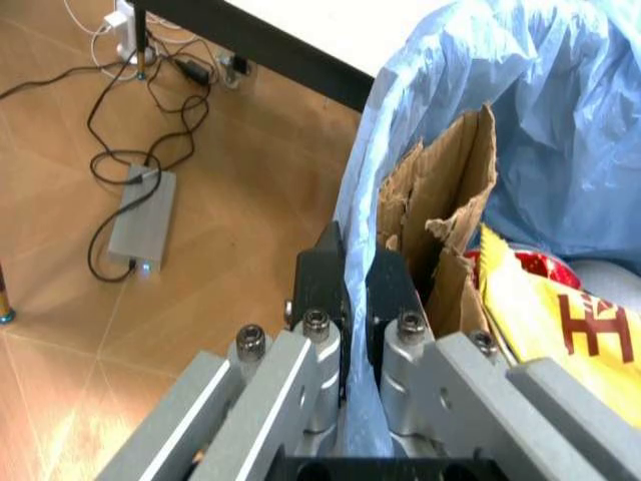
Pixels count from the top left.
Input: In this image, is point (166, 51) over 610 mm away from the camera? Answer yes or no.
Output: Yes
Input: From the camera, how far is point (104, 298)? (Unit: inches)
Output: 34.6 in from the camera.
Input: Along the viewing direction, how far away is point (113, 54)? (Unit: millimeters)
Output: 1235 mm.
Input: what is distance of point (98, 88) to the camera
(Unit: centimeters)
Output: I'd say 115.5 cm.
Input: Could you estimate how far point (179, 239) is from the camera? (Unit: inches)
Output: 40.2 in, roughly.
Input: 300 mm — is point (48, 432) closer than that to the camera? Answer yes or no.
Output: No
